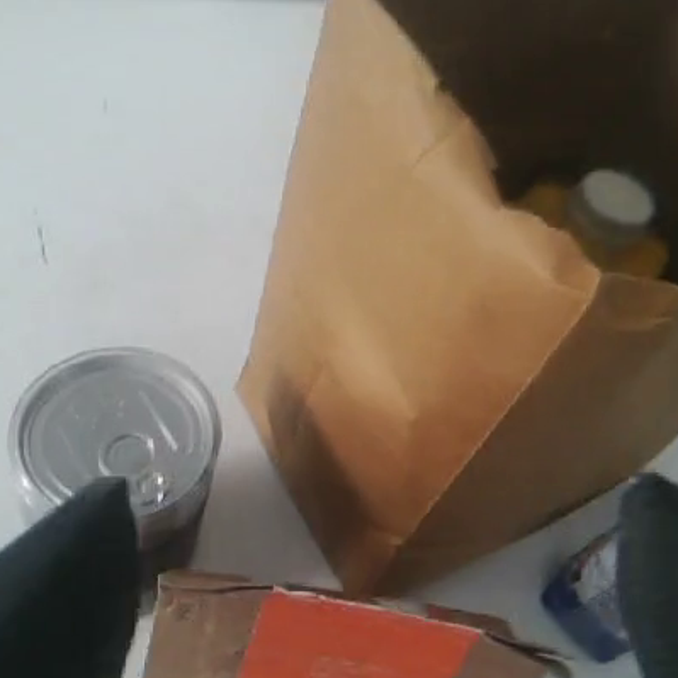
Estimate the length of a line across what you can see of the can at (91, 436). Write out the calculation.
Physical span ≈ 7.6 cm
Edges: (15, 405), (212, 486)
Apparent span = √((212 - 15)² + (486 - 405)²) = 213 px
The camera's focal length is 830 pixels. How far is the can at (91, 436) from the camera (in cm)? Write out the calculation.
Depth = focal length · physical span / apparent span = 830 · 7.6 / 213 = 29.6 cm
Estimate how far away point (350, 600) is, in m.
0.241
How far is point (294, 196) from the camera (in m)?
0.327
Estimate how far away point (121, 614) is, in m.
0.109
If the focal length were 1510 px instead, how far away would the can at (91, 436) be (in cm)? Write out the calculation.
Depth = focal length · physical span / apparent span = 1510 · 7.6 / 213 = 53.9 cm
